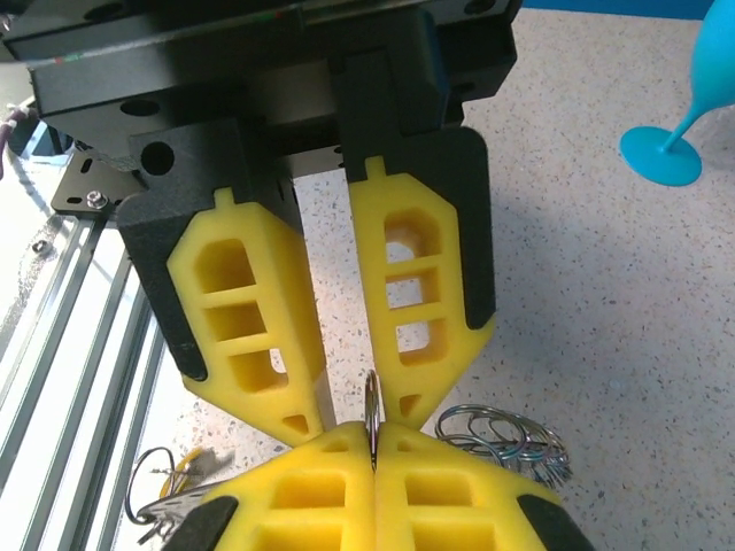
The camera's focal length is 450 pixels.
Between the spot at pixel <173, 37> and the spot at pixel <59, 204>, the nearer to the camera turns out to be the spot at pixel <173, 37>.
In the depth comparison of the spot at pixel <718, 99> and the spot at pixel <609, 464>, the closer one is the spot at pixel <609, 464>.
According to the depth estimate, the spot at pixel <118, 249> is 32.7 cm from the camera.
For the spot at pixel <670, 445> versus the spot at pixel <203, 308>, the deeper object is the spot at pixel <670, 445>.
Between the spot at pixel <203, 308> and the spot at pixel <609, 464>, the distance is 27.9 cm.
